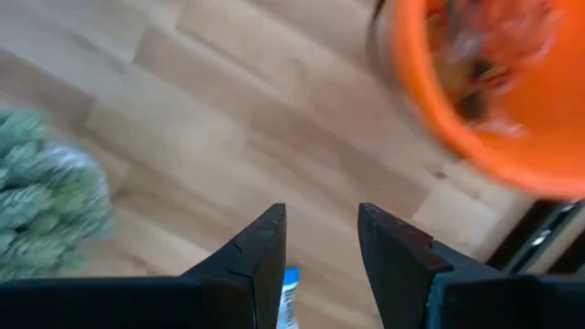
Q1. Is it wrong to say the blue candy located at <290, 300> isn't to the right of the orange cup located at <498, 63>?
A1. no

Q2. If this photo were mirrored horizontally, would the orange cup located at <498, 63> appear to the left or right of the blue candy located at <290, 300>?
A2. left

